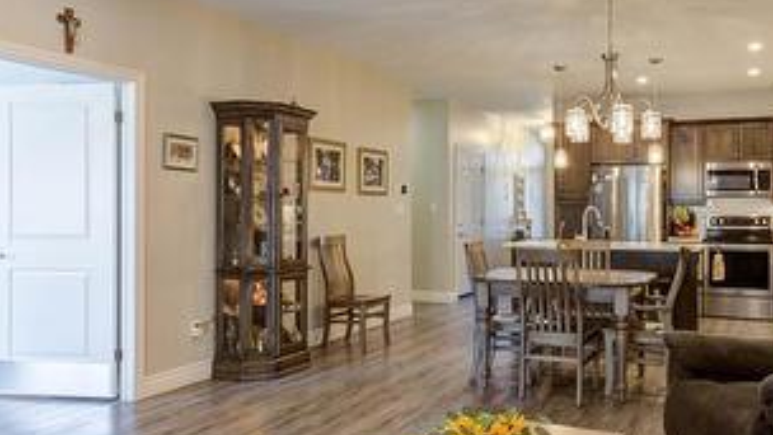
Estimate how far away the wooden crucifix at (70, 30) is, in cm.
417.6
